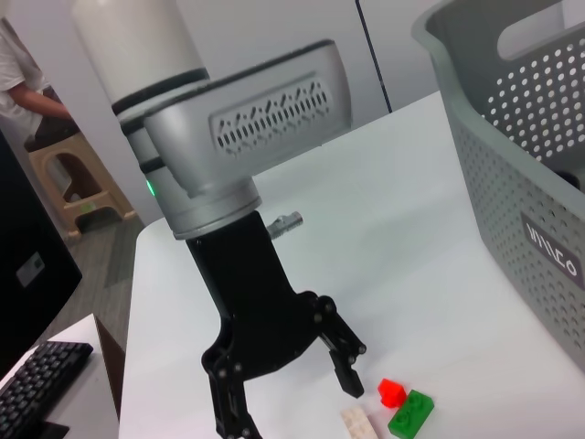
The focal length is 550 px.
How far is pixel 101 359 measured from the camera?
0.894 m

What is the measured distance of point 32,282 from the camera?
827 mm

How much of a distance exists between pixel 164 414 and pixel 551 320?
0.307 meters

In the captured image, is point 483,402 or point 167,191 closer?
point 167,191

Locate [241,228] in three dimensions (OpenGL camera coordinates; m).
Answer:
(-0.032, -0.003, -0.315)

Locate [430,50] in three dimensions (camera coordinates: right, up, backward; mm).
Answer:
(81, 106, -342)

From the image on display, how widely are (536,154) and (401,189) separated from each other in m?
0.141

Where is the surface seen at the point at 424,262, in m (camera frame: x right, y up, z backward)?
(0.110, -0.035, -0.482)

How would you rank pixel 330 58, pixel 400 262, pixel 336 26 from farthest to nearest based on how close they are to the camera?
1. pixel 336 26
2. pixel 400 262
3. pixel 330 58

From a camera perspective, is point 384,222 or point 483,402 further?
point 384,222

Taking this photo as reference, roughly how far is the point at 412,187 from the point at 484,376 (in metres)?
0.244

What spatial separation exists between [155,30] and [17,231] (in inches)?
24.59

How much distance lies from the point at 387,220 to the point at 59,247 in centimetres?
57.3

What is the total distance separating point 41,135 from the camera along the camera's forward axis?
94.21 inches

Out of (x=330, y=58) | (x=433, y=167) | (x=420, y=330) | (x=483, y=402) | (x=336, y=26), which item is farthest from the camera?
(x=336, y=26)

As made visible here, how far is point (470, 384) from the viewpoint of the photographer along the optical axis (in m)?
0.374

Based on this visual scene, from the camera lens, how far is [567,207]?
25.0 cm

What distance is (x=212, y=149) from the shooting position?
0.896 ft

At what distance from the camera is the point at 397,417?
1.194 feet

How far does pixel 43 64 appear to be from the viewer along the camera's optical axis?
0.667 meters

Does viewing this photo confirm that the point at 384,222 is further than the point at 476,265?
Yes

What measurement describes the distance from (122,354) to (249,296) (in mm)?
746

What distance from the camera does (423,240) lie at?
0.504m
